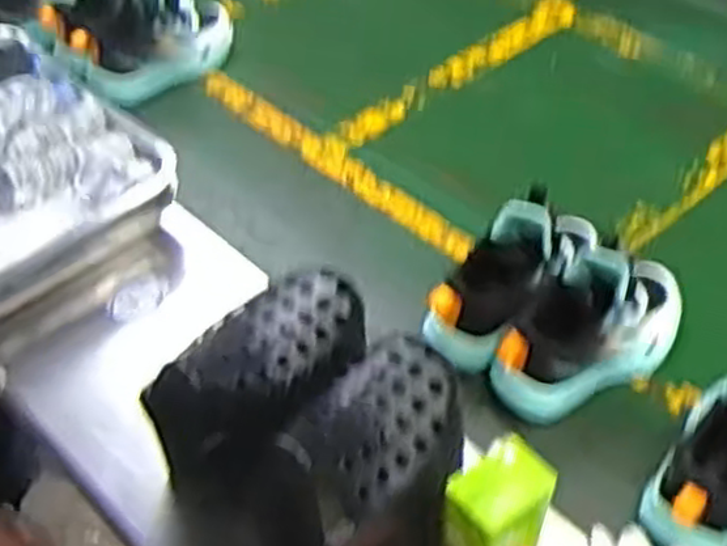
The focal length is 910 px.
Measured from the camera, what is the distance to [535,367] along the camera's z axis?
0.73 meters

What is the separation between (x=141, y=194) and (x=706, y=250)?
0.54 metres

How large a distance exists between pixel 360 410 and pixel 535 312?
9.67 inches

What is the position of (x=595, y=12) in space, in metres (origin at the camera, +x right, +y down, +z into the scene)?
(0.294, -0.331, 1.182)

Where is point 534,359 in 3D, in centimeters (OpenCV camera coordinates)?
(13.6, 6.9, 73.5)

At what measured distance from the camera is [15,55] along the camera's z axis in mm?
907

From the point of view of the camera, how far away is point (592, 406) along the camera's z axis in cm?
75.9

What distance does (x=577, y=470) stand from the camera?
719 millimetres

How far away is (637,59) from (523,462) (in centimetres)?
72.0

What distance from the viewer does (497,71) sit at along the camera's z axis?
1.09 meters

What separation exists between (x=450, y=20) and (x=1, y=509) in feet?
2.69

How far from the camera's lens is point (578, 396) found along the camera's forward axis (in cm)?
74.3

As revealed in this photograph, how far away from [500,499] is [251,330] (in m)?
0.18

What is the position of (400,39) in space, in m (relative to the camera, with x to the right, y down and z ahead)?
(0.045, -0.287, 1.133)

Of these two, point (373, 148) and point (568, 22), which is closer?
point (373, 148)

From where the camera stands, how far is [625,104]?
1.03 metres

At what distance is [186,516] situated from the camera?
619 millimetres

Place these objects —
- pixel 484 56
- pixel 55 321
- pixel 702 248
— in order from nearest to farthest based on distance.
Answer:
pixel 55 321 → pixel 702 248 → pixel 484 56

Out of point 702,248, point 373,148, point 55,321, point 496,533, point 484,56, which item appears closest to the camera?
point 496,533

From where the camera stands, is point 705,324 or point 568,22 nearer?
point 705,324

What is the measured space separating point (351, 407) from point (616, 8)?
829 mm

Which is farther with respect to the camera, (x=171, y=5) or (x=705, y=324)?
(x=171, y=5)

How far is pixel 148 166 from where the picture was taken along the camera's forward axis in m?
0.82
